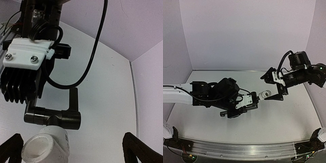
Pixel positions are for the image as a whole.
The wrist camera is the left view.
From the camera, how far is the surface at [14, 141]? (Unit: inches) Looks like 2.9 in.
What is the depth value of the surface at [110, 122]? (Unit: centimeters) Maybe 51.5 cm.
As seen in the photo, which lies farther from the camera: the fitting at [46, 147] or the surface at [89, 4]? Farther: the surface at [89, 4]
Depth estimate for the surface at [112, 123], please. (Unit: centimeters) Approximately 52.2 cm.
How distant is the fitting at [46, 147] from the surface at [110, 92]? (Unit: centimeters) Approximately 53.8 cm.
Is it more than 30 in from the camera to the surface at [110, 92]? Nope
